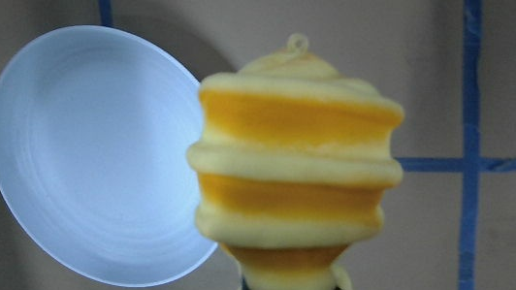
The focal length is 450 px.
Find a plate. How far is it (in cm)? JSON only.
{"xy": [90, 154], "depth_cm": 34.4}
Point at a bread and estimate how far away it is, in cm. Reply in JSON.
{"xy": [294, 175], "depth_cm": 10.7}
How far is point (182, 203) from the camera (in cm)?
33.4
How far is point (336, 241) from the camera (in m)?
0.112
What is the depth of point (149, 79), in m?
0.315
